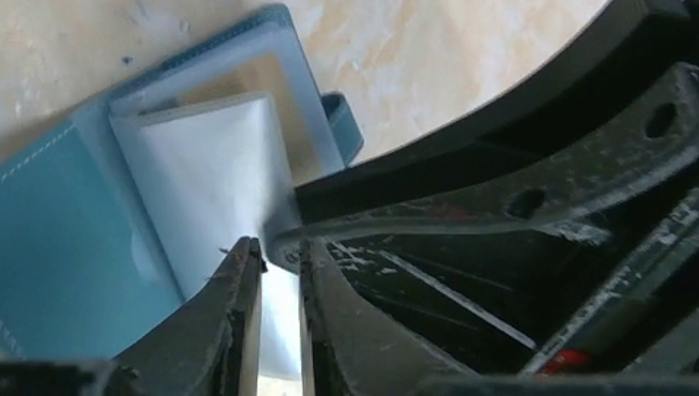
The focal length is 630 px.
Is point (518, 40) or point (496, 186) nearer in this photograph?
point (496, 186)

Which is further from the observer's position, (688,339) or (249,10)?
(249,10)

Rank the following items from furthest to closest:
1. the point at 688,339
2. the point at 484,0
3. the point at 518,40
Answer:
the point at 518,40 → the point at 484,0 → the point at 688,339

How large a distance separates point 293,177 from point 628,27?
0.110 metres

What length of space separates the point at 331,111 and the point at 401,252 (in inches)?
3.57

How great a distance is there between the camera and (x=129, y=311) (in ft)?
0.693

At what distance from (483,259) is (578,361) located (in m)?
0.037

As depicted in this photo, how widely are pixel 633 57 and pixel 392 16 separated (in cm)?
14.8

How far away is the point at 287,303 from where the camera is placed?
0.668 feet

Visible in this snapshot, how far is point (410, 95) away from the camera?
11.93 inches

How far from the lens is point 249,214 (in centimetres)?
19.4

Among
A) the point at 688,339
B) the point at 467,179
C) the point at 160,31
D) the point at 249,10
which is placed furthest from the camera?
the point at 249,10

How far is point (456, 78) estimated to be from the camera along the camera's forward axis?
1.075 feet

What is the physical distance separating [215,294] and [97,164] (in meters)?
0.112

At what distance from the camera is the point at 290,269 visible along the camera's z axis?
19.6cm

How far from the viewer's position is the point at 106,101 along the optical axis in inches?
7.75

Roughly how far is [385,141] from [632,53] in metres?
0.146

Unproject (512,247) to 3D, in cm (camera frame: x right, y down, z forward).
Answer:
(4.2, 1.3, 17.0)

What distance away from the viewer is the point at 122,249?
20.7cm

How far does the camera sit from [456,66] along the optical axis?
32.7 centimetres

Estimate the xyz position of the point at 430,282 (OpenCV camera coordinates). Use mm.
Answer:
(22, 23, 181)

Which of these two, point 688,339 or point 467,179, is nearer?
point 688,339

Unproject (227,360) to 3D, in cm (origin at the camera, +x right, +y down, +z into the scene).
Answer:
(-1.6, 2.1, 8.0)
